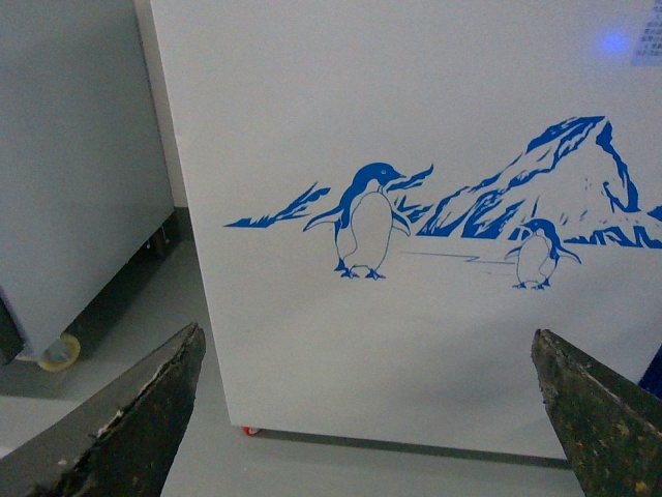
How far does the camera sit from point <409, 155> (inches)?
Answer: 13.6
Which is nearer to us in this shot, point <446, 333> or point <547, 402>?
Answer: point <547, 402>
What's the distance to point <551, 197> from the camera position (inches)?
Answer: 13.8
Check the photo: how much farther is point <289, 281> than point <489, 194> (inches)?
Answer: 2.6
